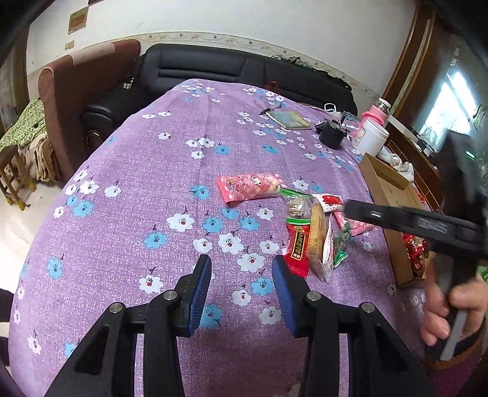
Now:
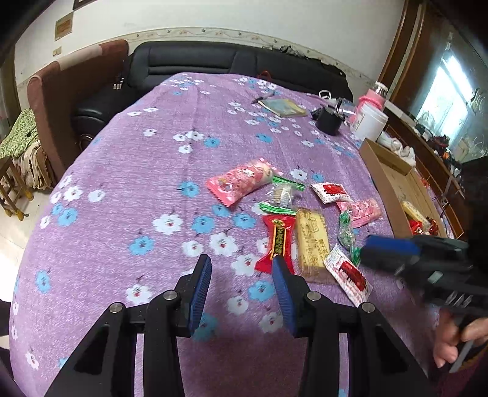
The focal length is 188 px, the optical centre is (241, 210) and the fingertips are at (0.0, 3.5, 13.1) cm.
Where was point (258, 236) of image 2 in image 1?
[262, 238]
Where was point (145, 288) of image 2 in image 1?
[157, 279]
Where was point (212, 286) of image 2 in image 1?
[219, 280]
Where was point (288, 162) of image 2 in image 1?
[292, 173]
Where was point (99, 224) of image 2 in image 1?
[114, 218]
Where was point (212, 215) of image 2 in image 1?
[221, 216]
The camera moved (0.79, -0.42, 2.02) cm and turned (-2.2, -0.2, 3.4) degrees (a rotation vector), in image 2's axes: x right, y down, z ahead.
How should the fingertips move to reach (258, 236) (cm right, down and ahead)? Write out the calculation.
Match in image 1: (262, 238)
Lens distortion: small
Corrected for the turn = (262, 238) rotated by (2.2, 0.2, -3.4) degrees = (264, 229)
Shift in y = 229 - 236 = -7 px, too small to triangulate
Depth ~ 18.2 cm
Right of the camera = (x - centre x) * depth / focal length = (258 - 241) * 18.2 / 188 = 1.6 cm
Down from the camera = (y - centre y) * depth / focal length = (236 - 210) * 18.2 / 188 = 2.5 cm
Offset = (right, down, depth) - fingertips = (1.6, 2.5, 18.2) - (0.0, 3.5, 13.1) = (1.6, -1.0, 5.1) cm
Between the fingers? no
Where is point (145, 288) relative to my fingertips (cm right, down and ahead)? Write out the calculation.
Match in image 1: (157, 279)
Lens distortion: too large to triangulate
Depth ~ 12.9 cm
Right of the camera ~ -7.9 cm
Down from the camera ~ 6.4 cm
Offset = (right, down, depth) - fingertips = (-7.9, 6.4, 12.9) - (0.0, 3.5, 13.1) = (-7.9, 2.9, -0.2) cm
Between the fingers? no
